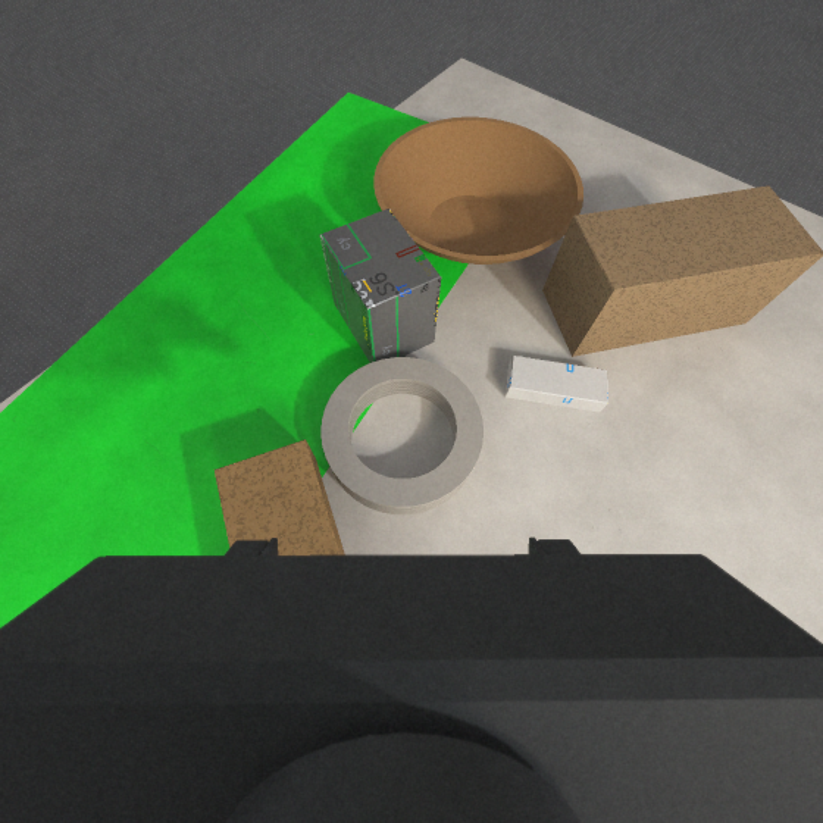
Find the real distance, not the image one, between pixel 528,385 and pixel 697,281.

0.132 meters

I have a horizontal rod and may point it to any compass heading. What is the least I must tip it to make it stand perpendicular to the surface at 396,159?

36 degrees

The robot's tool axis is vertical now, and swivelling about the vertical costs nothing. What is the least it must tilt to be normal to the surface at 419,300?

90 degrees

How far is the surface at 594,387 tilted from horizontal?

0 degrees

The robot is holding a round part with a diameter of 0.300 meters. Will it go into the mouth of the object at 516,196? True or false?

false

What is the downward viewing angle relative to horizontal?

65 degrees

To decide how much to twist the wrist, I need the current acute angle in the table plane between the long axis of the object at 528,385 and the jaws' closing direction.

10 degrees

